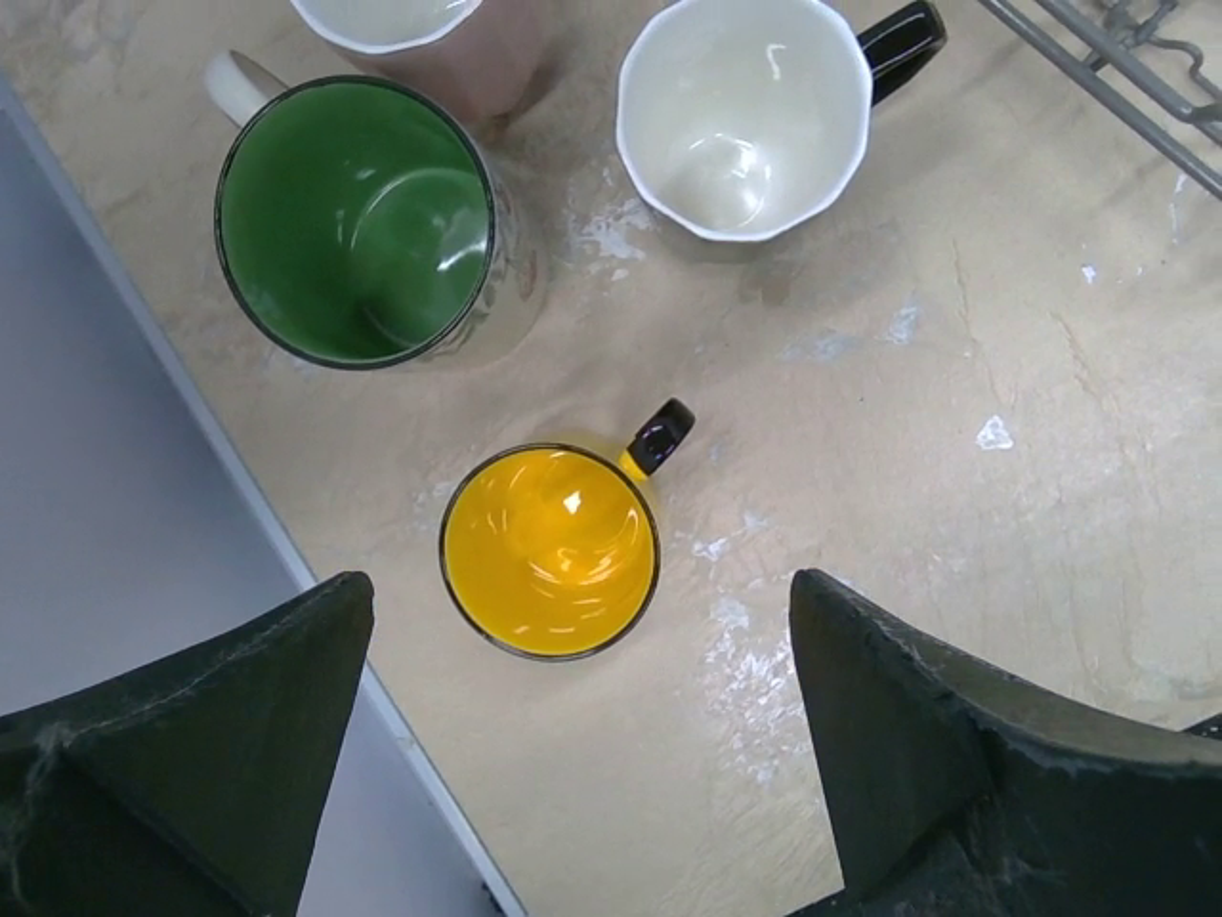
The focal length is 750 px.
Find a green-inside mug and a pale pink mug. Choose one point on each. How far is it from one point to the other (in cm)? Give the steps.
Green-inside mug: pixel (375, 249), depth ≈ 36.0 cm
Pale pink mug: pixel (464, 52), depth ≈ 26.1 cm
Gap in the image plane ≈ 7.6 cm
Depth gap = 36.0 - 26.1 = 9.9 cm
Straight-line distance = sqrt(gap in the image plane^2 + depth gap^2) = sqrt(7.6^2 + 9.9^2) = 12.5 cm
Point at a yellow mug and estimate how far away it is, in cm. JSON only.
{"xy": [548, 530], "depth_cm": 37.2}
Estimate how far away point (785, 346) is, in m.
0.359
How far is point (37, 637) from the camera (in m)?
0.285
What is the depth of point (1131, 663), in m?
0.366
